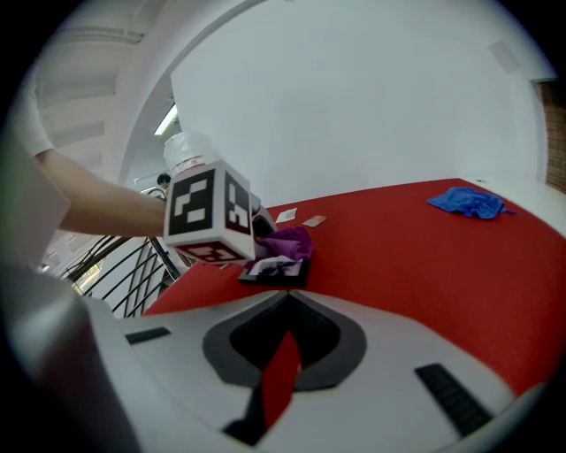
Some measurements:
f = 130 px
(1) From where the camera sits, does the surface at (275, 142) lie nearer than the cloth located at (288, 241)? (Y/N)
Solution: N.
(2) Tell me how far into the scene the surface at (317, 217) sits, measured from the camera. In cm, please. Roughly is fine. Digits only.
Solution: 48
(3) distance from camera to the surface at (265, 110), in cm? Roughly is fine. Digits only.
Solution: 55
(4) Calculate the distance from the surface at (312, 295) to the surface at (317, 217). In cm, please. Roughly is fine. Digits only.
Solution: 41
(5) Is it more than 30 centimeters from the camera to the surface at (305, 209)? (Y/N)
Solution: Y.
